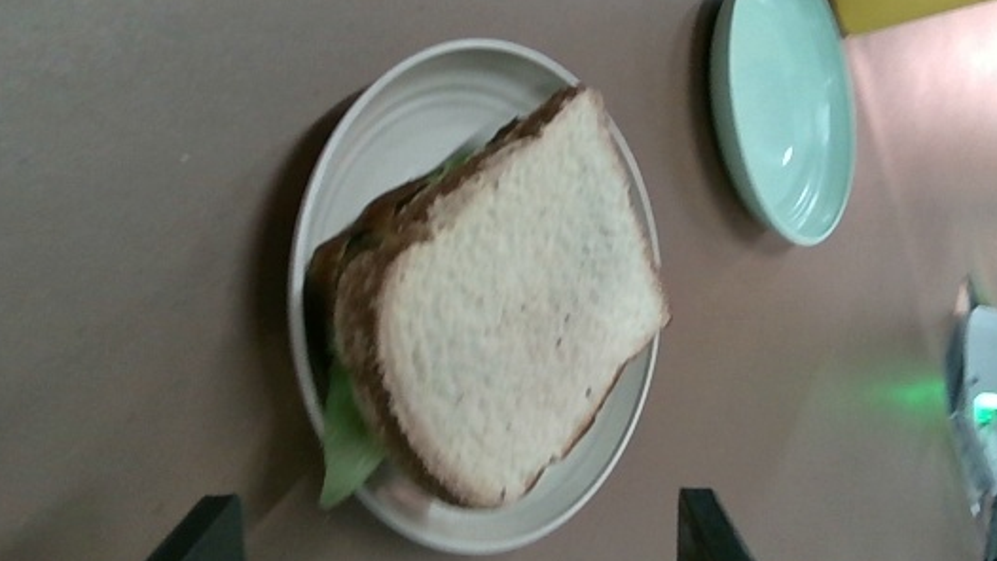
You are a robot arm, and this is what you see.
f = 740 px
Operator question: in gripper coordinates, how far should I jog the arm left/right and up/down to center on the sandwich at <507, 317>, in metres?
The gripper should go 0.009 metres right and 0.027 metres up.
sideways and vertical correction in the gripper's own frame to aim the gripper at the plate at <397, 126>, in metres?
In the tool frame, pointing the fingers straight at the plate at <397, 126> calls for a shift of 0.035 metres left and 0.092 metres up.
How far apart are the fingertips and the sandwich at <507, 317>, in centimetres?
I estimate 8.3 centimetres.
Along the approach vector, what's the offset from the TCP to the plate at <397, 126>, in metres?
Around 0.131 metres forward.
